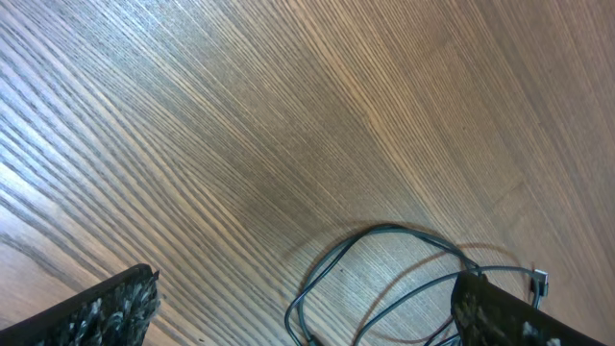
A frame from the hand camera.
What is the depth separation between the point at [95, 94] and the point at [320, 331], the farther of the two?
Answer: 9.2 cm
camera to the point at [244, 166] distance pls
Answer: 22.6 cm
how far is the point at [249, 26] from the point at [320, 331] in real life
Answer: 25.7 cm
Tell me the distance between the camera and the point at [210, 131].
Answer: 21.4 cm
Work out how far the point at [298, 166] is from the camera's viewpoint.
Answer: 23.9 cm
From this vantage point, how far off is the point at [307, 90]?
Answer: 22.7 cm
What depth does the camera see the point at [249, 26] at?
Answer: 20.5 cm
